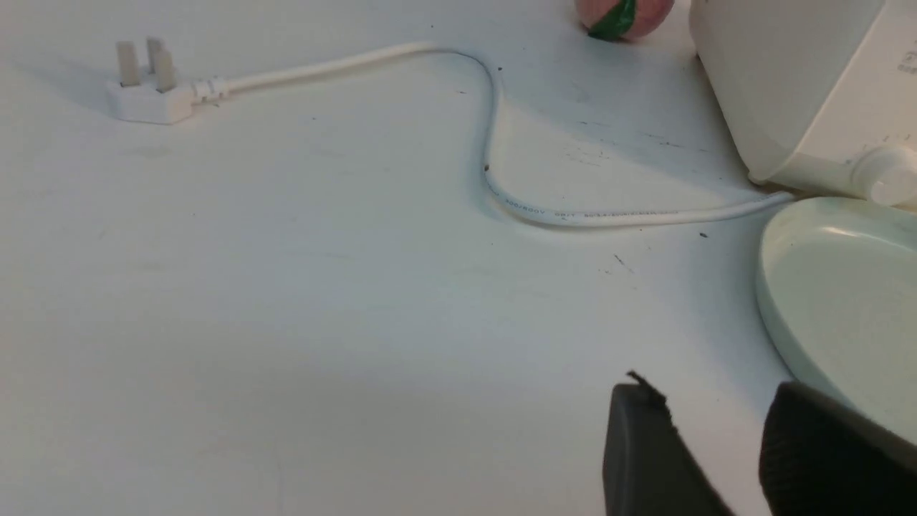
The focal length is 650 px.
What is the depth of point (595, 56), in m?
0.495
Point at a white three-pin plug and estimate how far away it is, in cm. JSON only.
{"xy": [151, 97], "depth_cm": 31.8}
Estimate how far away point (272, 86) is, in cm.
36.9
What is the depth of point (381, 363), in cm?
25.1
